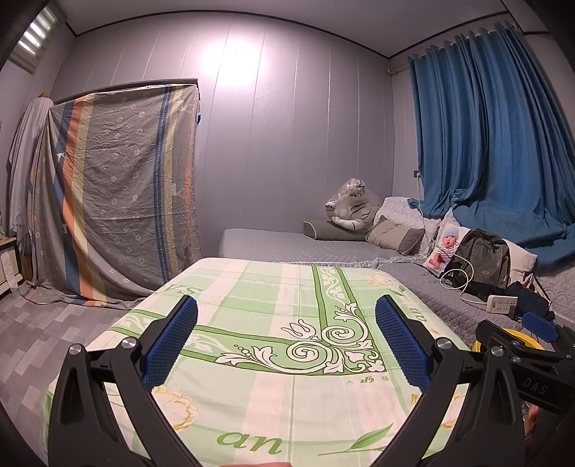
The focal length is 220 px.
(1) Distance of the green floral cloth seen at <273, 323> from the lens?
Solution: Depth: 1.4 ft.
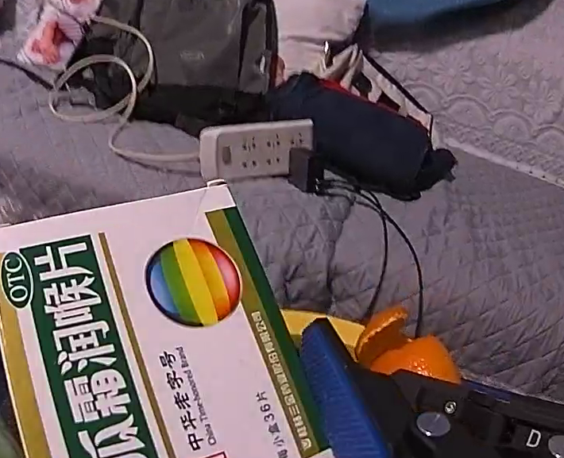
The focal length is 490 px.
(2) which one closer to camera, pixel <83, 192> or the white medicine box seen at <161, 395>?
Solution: The closer one is the white medicine box seen at <161, 395>.
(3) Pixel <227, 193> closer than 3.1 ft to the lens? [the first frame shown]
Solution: no
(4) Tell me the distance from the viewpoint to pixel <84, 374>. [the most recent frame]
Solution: About 0.3 ft.
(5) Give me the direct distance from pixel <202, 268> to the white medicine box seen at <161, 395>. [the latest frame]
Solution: Estimated: 0.1 ft.
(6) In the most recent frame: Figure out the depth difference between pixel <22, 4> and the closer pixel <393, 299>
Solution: I'd say 1.8 ft.
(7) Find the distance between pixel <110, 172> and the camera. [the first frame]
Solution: Around 3.7 ft.
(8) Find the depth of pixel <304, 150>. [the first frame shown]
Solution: 6.9 ft, roughly.
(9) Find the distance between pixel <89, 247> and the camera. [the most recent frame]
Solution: Depth: 0.4 ft.
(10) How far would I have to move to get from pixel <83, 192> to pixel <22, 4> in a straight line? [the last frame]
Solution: Straight line: 3.1 ft.
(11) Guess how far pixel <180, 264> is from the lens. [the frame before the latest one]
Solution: Around 4.7 ft.
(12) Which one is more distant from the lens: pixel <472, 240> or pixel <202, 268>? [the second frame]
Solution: Pixel <472, 240> is more distant.
